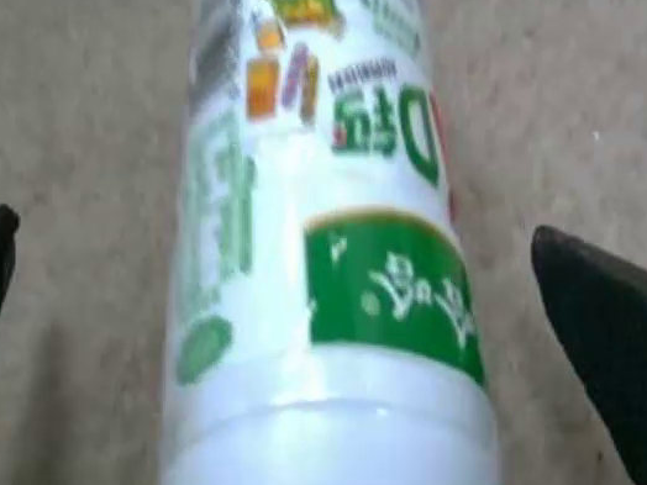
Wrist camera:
The spot at x=637, y=375 is at a depth of 10.3 centimeters.
The spot at x=645, y=465 appears at a camera distance of 10.3 centimeters.
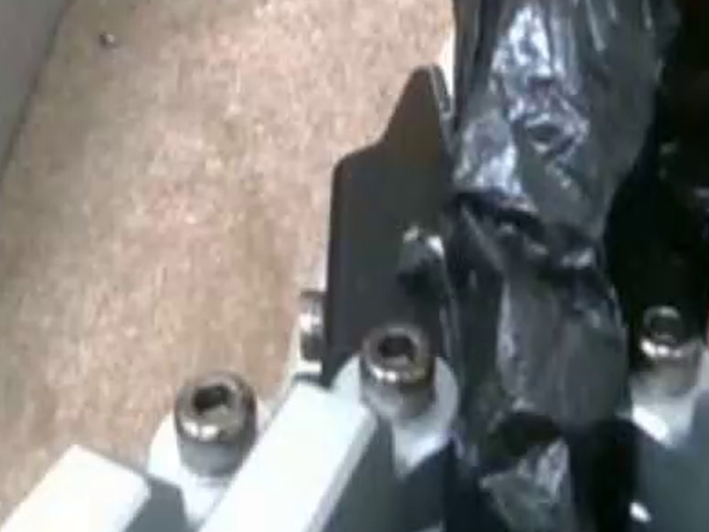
The spot at x=208, y=255 is at a depth of 47.9 centimeters.
The spot at x=143, y=301 appears at a camera distance of 47.1 centimeters.
